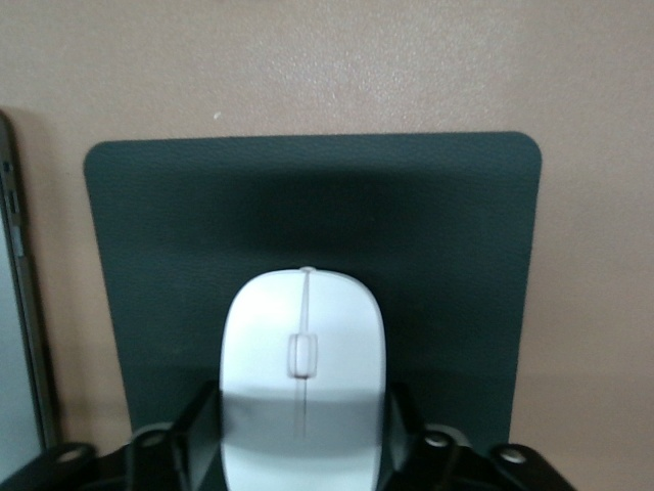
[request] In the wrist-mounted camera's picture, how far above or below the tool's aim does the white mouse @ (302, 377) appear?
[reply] up 1.9 cm
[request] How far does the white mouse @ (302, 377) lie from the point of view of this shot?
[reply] approximately 13.9 cm
